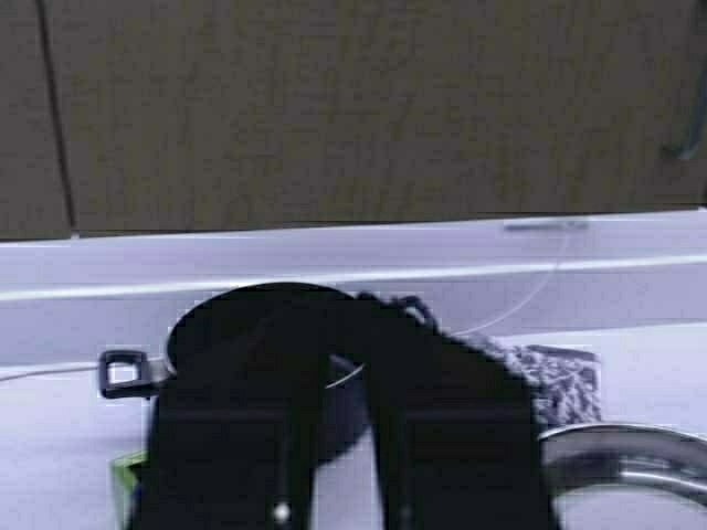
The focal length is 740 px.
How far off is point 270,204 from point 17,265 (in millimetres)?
485

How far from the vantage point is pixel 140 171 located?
468 mm

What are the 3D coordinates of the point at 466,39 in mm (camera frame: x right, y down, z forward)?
(68, -147, 437)

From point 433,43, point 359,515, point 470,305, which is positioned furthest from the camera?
point 470,305

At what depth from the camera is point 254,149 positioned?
0.46 metres

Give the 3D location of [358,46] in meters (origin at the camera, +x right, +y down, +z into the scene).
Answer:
(0.004, -0.142, 0.434)

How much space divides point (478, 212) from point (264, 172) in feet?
0.49

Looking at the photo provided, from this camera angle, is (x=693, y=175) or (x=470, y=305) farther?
(x=470, y=305)

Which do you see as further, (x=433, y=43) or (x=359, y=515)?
(x=359, y=515)

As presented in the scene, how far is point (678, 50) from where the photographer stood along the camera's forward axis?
0.45m

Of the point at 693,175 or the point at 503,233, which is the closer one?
the point at 693,175

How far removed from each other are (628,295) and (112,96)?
688 mm

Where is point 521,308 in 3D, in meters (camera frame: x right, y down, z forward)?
(0.210, 0.030, 0.904)

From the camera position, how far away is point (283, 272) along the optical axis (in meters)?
0.87

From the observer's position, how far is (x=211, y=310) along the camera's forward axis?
2.632 feet

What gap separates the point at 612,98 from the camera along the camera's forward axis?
1.514 ft

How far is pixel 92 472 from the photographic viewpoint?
2.321 ft

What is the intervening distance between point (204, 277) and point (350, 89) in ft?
1.53

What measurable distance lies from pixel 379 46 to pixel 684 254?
61.7 cm

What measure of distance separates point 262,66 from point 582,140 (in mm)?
211

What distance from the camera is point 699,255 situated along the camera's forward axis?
893mm

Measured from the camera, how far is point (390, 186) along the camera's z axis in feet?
1.59

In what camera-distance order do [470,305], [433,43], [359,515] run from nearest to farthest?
[433,43] < [359,515] < [470,305]
